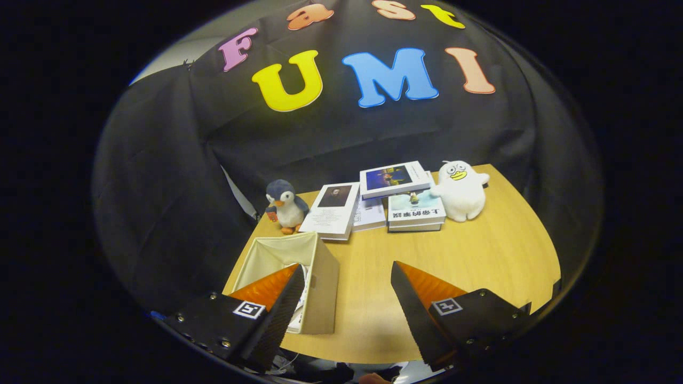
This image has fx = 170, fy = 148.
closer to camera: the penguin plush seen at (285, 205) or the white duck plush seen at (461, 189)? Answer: the white duck plush
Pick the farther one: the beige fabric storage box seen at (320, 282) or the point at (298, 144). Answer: the point at (298, 144)
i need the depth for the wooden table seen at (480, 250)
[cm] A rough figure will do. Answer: 36 centimeters
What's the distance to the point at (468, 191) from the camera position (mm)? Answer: 419 millimeters
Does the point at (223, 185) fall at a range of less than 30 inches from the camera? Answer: no
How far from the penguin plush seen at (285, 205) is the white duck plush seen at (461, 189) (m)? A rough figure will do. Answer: 0.57 meters
